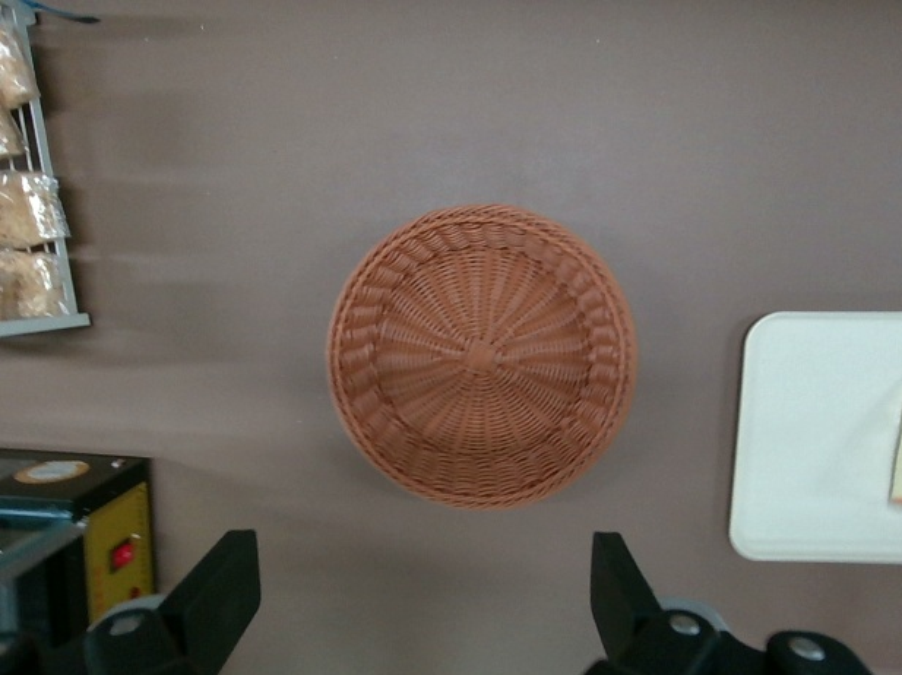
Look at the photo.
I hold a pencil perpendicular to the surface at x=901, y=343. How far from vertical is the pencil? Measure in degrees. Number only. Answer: 0
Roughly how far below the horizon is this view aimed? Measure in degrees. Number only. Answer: 81
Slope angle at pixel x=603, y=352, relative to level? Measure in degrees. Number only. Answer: 60
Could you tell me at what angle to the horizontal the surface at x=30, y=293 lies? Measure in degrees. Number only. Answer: 18
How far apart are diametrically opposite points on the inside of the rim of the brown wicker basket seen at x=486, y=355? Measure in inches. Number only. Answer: 10.8
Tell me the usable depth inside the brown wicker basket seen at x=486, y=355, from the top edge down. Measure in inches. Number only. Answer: 1.9
